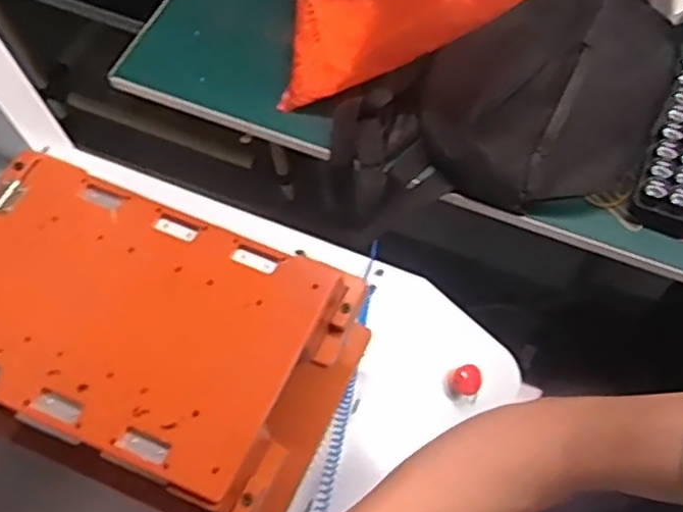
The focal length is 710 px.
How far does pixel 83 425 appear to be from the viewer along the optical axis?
0.434 metres

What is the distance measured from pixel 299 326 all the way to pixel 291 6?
1.434ft

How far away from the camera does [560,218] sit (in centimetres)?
65.2

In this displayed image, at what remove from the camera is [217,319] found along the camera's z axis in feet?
1.518

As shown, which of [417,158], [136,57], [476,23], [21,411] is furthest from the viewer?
[136,57]

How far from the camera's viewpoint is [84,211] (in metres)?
0.507

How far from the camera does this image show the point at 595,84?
2.249ft

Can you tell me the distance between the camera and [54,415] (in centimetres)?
44.0

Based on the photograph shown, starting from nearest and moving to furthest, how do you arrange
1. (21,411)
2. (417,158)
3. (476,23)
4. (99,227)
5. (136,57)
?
(21,411)
(99,227)
(476,23)
(417,158)
(136,57)

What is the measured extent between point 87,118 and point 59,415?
125.8 cm

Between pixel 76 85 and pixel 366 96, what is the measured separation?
3.781 ft

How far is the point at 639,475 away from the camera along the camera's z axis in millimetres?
379

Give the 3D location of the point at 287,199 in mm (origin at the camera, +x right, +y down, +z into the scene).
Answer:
(-105, -113, 1472)

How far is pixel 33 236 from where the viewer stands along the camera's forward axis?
0.499 m

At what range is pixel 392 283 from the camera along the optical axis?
660 millimetres

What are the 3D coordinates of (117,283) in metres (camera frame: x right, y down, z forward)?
(-0.144, 0.018, 0.480)

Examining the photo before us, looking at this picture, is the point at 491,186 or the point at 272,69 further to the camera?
the point at 272,69

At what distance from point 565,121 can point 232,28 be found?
0.361m

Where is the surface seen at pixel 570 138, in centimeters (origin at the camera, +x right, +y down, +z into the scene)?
(22.2, -11.4, 67.6)

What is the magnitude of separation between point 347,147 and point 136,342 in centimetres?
32.1

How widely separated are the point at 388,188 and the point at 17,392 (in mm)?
380

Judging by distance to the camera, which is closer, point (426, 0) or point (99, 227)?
point (99, 227)

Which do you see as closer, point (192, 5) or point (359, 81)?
point (359, 81)
